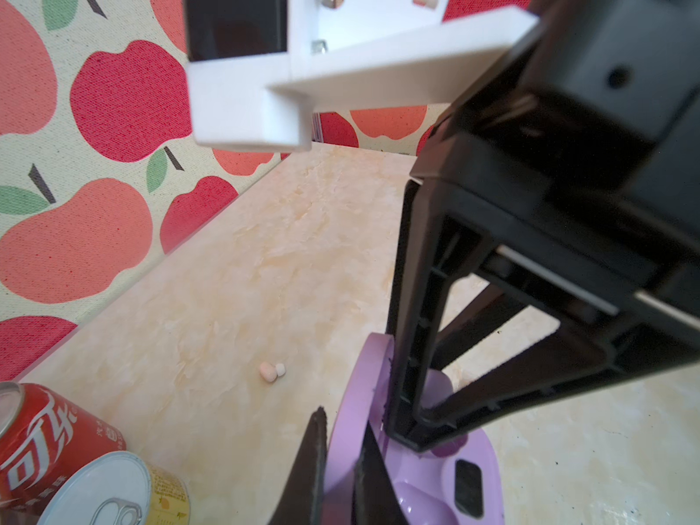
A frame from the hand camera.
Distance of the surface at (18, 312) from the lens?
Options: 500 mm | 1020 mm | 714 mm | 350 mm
350 mm

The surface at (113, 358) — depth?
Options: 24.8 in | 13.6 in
13.6 in

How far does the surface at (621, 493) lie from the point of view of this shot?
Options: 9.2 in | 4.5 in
9.2 in

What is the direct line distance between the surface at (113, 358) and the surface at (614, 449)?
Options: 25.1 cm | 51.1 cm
51.1 cm

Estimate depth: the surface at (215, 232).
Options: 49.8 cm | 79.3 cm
49.8 cm

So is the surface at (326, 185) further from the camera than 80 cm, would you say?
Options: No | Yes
No

